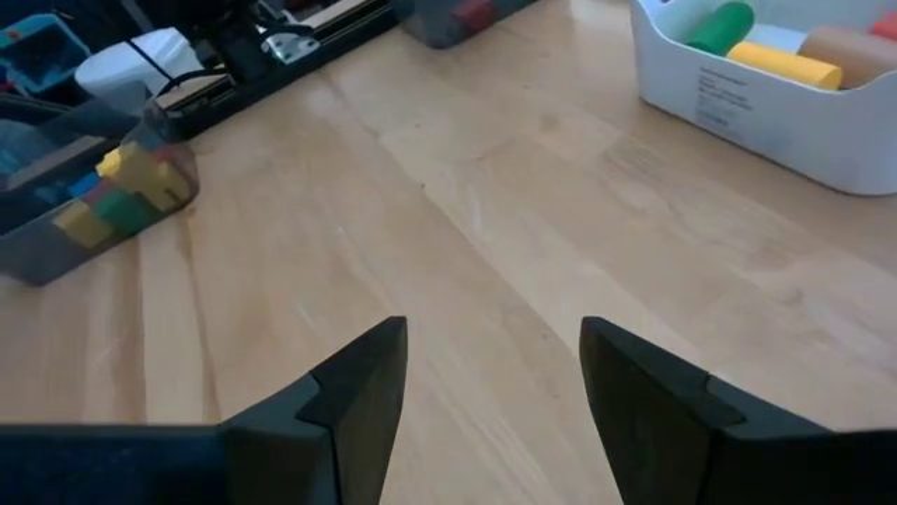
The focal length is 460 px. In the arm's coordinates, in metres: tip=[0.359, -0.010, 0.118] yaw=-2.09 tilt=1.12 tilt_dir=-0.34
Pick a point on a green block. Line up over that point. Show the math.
Green block: at (119, 208)
Spot straight below the gripper: (574, 478)
Offset right in the picture ≈ -0.360 m
Offset up in the picture ≈ 0.248 m
Picture right, in the arm's axes = (cos(yaw), sin(yaw)) = (cos(-2.09), sin(-2.09)) = (-0.496, -0.868)
Picture up, in the arm's axes = (-sin(yaw), cos(yaw)) = (0.868, -0.496)
Move = offset right * picture right + offset up * picture up = -0.360 * (-0.496, -0.868) + 0.248 * (0.868, -0.496) = (0.394, 0.189) m
Goal = tip + move = (0.359, -0.010) + (0.394, 0.189) = (0.753, 0.179) m
Length of the move = sqrt(0.394^2 + 0.189^2) = 0.437 m
Already lined up (within 0.02 m)? 0.437 >= 0.02, so no
